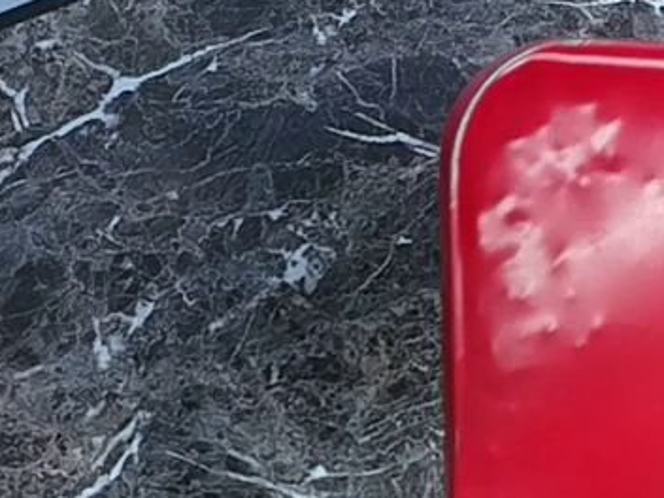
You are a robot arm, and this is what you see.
What's the z-distance of pixel [459, 434] from the camera? (in centimetres)

11.5 cm

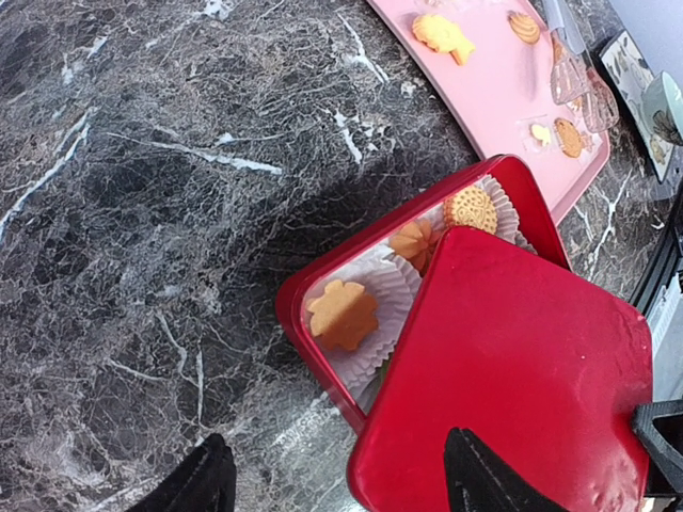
What's the z-distance of pixel [120, 66] from the camera? (in centimetres)

19.4 cm

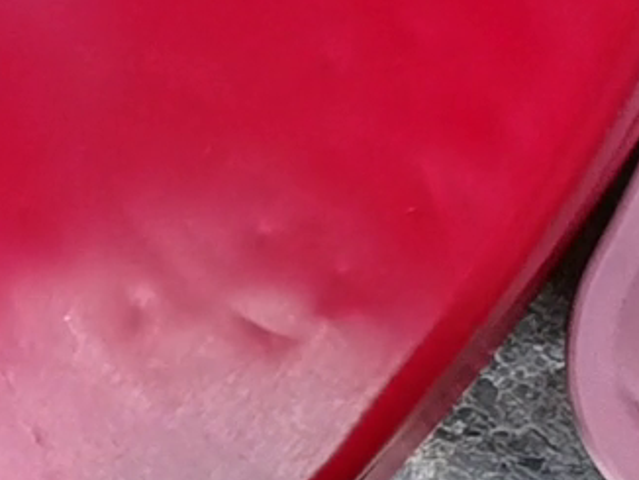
What's the z-distance of pixel [73, 343] from the camera? (in centimetres)

9.4 cm

